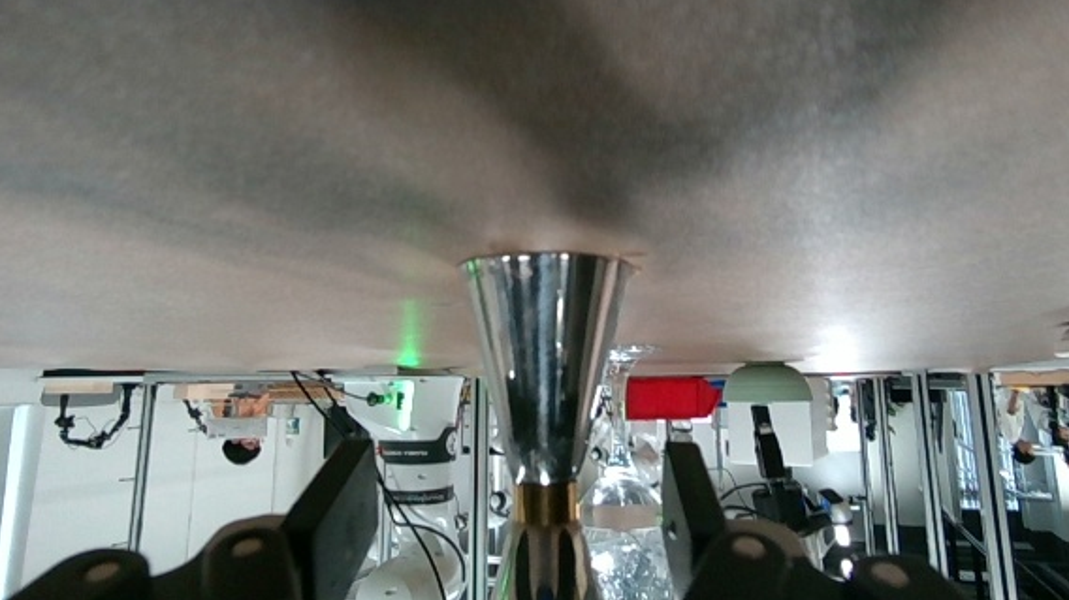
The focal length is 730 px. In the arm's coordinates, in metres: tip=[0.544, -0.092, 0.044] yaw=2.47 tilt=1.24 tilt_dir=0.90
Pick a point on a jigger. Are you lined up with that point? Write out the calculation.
Jigger: at (544, 388)
Spot straight below the gripper: (517, 501)
Gap right in the picture ~ 0.007 m
Gap up in the picture ~ 0.015 m
Picture right, in the arm's axes = (cos(yaw), sin(yaw)) = (cos(2.47), sin(2.47)) = (-0.783, 0.622)
Picture up, in the arm's axes = (-sin(yaw), cos(yaw)) = (-0.622, -0.783)
Move = gap right * picture right + gap up * picture up = 0.007 * (-0.783, 0.622) + 0.015 * (-0.622, -0.783) = (-0.015, -0.007) m
Goal = tip + move = (0.544, -0.092) + (-0.015, -0.007) = (0.529, -0.099) m
Distance to move = sqrt((-0.015)**2 + (-0.007)**2) = 0.017 m
Lined up (within 0.02 m)? 0.017 < 0.02, so yes
